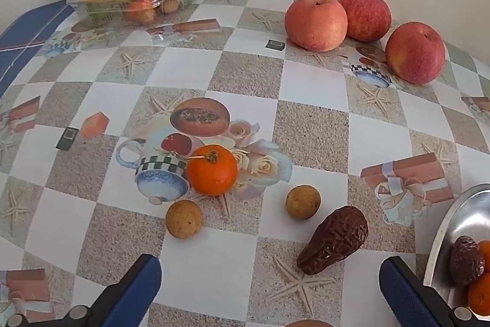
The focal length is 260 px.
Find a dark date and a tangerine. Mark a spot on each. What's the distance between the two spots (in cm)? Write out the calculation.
Dark date: at (334, 240), depth ≈ 16.0 cm
Tangerine: at (212, 170), depth ≈ 17.0 cm
Difference in the image plane ≈ 9.0 cm
Depth difference = 17.0 − 16.0 = 1.0 cm
Distance = √(difference in the image plane² + depth difference²) = √(9.0² + 1.0²) = 9.1 cm
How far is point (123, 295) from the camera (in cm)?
7.4
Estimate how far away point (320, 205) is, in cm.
19.9
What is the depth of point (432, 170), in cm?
21.9
